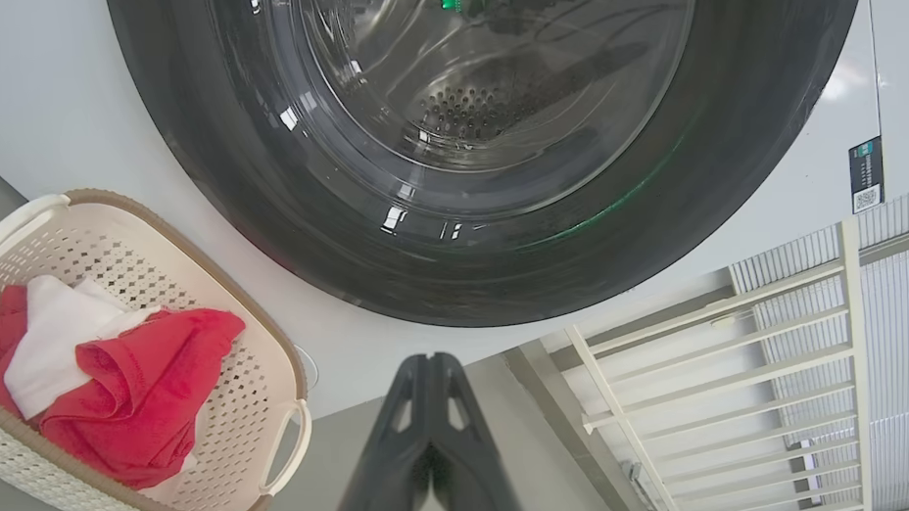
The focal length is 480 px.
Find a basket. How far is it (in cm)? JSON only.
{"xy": [78, 235], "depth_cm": 44.1}
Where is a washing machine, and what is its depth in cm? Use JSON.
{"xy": [465, 140], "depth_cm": 43.1}
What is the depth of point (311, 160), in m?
0.409
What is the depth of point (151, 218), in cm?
46.5
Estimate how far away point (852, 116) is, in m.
0.363
